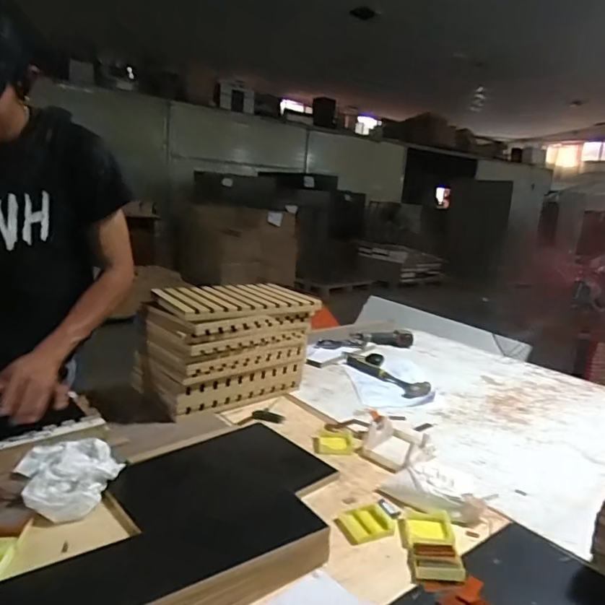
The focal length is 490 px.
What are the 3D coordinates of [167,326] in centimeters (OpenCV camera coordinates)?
(-27.6, 4.9, 100.0)

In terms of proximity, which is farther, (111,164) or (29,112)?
(111,164)

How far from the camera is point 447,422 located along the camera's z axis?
110.1 cm

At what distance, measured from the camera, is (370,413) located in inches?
43.46

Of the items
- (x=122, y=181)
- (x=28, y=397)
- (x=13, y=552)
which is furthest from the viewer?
(x=122, y=181)

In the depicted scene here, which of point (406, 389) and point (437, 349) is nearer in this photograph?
point (406, 389)

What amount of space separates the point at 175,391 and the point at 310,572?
0.495 metres

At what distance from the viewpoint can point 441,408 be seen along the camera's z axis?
3.820 ft

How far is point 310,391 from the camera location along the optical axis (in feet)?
3.936

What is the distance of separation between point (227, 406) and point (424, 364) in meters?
0.649

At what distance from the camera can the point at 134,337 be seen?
1.145 meters

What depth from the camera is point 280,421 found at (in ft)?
3.427

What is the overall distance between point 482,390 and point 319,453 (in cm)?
57.5

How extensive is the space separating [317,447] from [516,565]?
392 mm

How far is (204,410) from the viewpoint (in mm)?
1034

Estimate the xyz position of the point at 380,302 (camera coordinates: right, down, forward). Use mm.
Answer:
(456, -2, 2855)

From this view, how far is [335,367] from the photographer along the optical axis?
1384 millimetres

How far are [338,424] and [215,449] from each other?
29.2 centimetres

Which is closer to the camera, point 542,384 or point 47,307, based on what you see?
point 47,307

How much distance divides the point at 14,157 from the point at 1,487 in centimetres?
56.2

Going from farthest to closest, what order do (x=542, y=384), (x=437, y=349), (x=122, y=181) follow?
(x=437, y=349) → (x=542, y=384) → (x=122, y=181)

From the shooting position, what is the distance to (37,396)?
0.812m

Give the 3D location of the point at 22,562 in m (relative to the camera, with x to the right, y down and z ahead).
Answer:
(-0.375, 0.348, 0.657)
